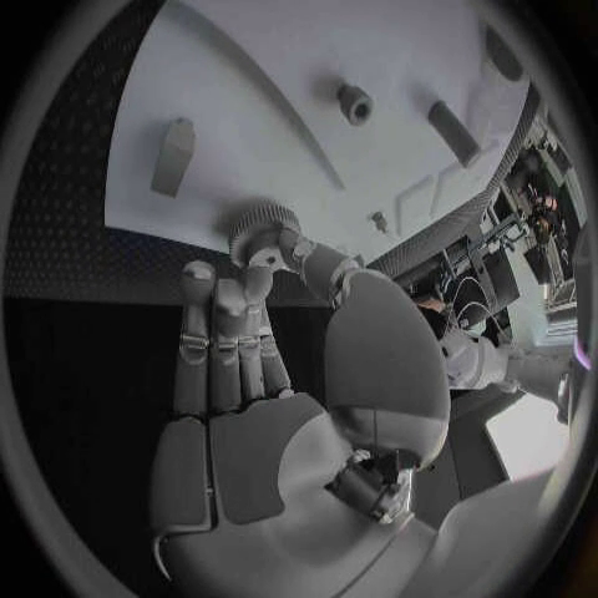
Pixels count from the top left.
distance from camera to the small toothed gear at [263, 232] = 12.2 cm
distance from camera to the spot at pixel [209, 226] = 12.0 cm
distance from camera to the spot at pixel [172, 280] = 16.2 cm
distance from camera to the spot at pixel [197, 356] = 7.8 cm
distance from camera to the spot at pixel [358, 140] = 8.8 cm
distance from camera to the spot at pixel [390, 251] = 32.8 cm
